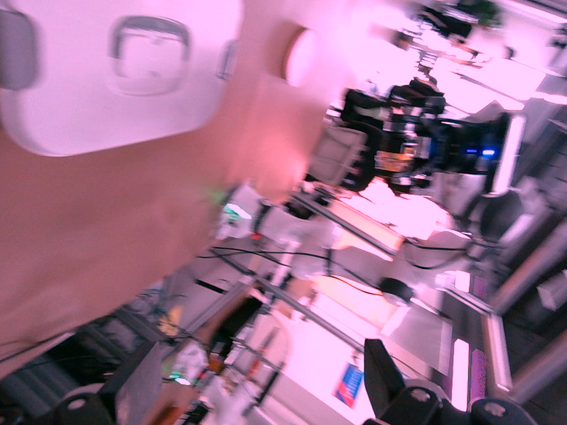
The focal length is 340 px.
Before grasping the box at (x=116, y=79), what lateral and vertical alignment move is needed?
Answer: Adjust 18.8 centimetres left and 20.0 centimetres up.
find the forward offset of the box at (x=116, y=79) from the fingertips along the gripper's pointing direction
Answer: It's 25.2 centimetres.
